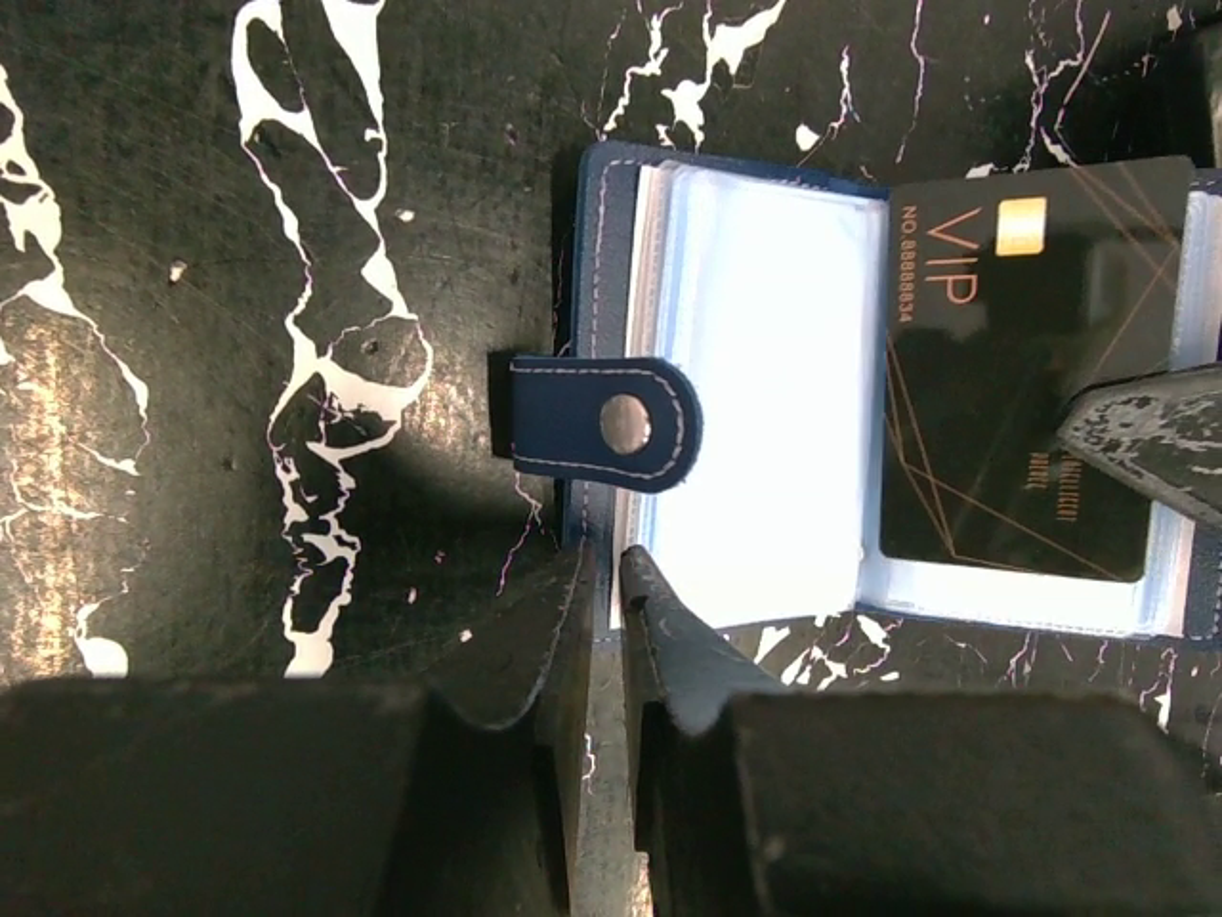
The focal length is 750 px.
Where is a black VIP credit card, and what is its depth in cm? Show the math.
Pixel: (1033, 277)
Edges: (1004, 569), (1043, 171)
Span in the image = √((1043 - 1004)² + (569 - 171)²) = 400 px
True span ≈ 8.3 cm
Distance = focal length · true span / span in the image = 750 · 8.3 / 400 = 15.6 cm
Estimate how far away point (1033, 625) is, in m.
0.17
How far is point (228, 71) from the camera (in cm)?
12.1
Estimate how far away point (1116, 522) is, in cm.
15.1
